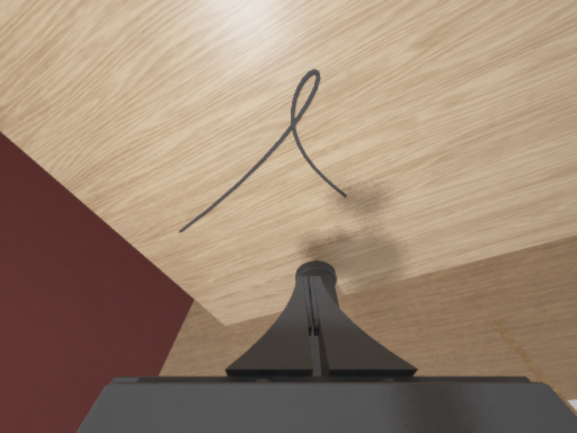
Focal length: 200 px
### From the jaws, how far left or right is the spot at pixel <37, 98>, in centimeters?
left by 35.4

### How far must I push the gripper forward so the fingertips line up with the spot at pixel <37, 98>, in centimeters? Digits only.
24.7

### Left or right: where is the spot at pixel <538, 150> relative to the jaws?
right

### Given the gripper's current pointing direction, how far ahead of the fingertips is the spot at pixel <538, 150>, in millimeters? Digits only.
232

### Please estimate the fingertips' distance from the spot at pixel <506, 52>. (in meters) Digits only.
0.361

